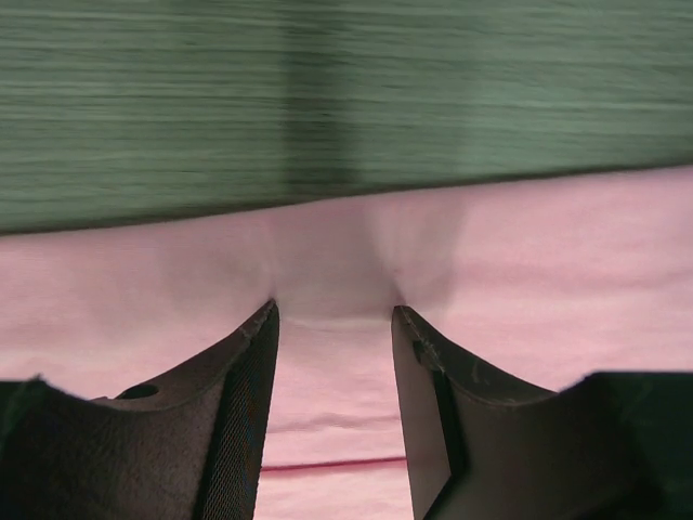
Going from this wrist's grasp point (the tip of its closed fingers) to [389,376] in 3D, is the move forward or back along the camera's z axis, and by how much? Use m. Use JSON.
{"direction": "forward", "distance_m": 0.020}

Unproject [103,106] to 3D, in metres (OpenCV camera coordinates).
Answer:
(-0.066, -0.042, 0.113)

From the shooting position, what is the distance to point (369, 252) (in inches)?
5.58

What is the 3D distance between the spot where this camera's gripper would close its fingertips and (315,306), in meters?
0.009

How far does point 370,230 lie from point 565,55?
7.3 centimetres

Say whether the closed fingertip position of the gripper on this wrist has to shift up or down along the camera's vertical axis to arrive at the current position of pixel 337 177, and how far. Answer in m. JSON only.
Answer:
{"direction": "up", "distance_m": 0.044}

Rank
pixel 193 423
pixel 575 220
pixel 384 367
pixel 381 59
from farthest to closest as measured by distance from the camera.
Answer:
pixel 384 367 → pixel 575 220 → pixel 381 59 → pixel 193 423

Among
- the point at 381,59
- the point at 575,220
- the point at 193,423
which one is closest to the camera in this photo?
the point at 193,423

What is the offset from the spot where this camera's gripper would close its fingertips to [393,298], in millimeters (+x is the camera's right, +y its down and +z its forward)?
(20, -5, 2)

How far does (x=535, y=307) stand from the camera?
0.515ft

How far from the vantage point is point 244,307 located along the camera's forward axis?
0.150 meters

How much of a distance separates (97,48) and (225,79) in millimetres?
32

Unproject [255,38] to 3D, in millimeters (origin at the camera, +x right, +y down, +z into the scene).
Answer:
(-23, -57, 107)

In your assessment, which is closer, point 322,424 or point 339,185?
point 339,185

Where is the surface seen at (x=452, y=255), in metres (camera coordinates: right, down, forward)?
(0.035, -0.002, 0.144)

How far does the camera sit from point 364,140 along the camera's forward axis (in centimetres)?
12.2

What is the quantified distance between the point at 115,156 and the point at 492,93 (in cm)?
10.8

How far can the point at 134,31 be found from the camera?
4.12 inches

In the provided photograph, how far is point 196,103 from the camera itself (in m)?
0.114

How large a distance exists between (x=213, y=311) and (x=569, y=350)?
0.139 metres

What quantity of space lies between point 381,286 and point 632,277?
0.301 feet

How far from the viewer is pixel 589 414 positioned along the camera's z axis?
0.131 ft

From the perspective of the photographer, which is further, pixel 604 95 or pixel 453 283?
pixel 453 283

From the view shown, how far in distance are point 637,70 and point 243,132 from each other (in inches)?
4.37

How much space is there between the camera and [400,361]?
0.443 feet

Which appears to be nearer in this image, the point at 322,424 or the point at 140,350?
the point at 140,350

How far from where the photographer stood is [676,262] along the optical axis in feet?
0.492
